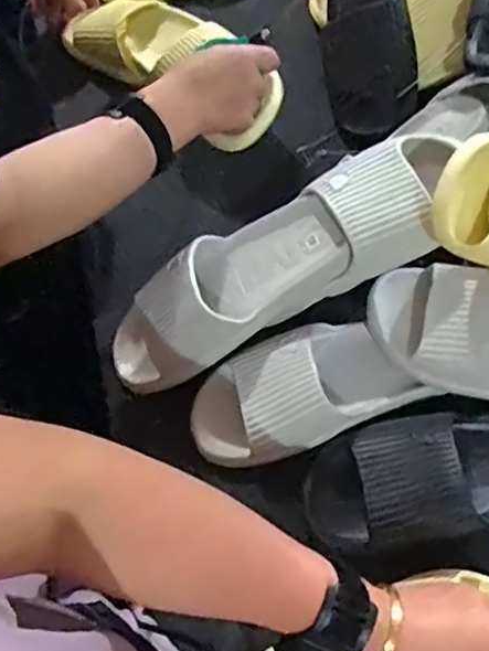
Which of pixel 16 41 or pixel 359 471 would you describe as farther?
pixel 16 41

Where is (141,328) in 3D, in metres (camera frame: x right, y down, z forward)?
(-0.094, 0.003, 0.632)

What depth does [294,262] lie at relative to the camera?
58.8 cm

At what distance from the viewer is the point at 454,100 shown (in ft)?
2.265

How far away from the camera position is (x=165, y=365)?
0.612 metres

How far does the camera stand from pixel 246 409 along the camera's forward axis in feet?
1.867

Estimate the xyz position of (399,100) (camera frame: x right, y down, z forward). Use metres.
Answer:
(0.170, -0.243, 0.716)

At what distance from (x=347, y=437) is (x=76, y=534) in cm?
29.2

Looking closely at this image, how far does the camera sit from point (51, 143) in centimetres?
51.7

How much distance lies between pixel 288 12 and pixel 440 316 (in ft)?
1.196

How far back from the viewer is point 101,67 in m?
0.847

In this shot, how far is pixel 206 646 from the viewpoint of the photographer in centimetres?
42.6

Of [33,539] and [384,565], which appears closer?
[33,539]

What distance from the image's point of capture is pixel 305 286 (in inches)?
22.63

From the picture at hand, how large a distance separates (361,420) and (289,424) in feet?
0.225

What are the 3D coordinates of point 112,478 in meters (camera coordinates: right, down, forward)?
(-0.069, 0.081, 0.355)

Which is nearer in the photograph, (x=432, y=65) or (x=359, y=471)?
(x=359, y=471)

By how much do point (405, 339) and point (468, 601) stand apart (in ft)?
0.801

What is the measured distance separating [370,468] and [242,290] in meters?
0.192

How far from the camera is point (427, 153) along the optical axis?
58.2 cm

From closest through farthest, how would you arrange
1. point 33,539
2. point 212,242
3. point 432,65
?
point 33,539
point 212,242
point 432,65

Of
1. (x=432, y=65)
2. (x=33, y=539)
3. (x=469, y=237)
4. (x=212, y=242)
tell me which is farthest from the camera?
(x=432, y=65)

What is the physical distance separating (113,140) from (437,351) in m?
0.319
